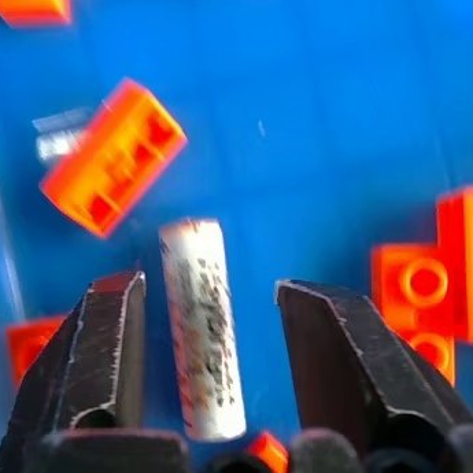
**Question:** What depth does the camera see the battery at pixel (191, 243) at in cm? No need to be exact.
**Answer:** 13

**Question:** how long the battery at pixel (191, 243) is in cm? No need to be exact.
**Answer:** 5

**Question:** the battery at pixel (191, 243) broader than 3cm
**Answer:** Nope

